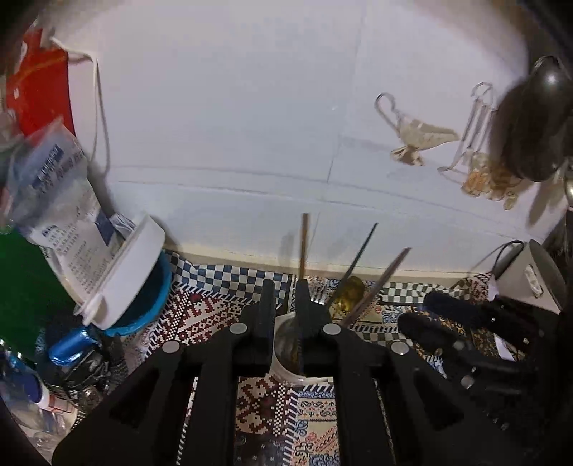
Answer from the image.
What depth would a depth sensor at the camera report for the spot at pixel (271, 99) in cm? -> 21
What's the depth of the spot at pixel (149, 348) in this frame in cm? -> 26
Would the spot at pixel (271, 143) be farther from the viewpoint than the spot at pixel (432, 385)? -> yes
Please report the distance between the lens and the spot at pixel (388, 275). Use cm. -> 22
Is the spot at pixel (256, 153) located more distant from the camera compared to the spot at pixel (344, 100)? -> yes
